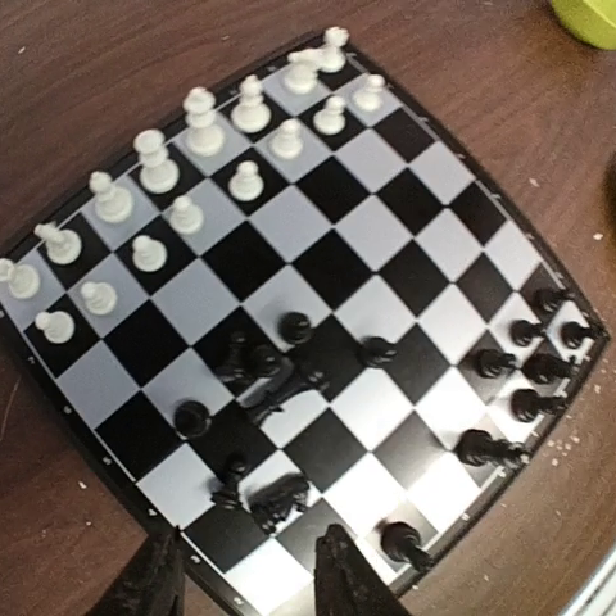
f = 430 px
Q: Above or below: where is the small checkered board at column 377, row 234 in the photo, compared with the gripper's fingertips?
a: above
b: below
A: a
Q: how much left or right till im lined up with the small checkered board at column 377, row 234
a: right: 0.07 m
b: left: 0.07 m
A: a
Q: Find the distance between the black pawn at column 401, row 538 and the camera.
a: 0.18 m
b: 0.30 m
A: a
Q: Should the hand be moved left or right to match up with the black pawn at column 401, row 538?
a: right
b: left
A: a
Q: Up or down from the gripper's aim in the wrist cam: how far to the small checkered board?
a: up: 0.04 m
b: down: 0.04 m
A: a
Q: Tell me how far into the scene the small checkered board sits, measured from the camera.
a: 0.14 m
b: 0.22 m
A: b
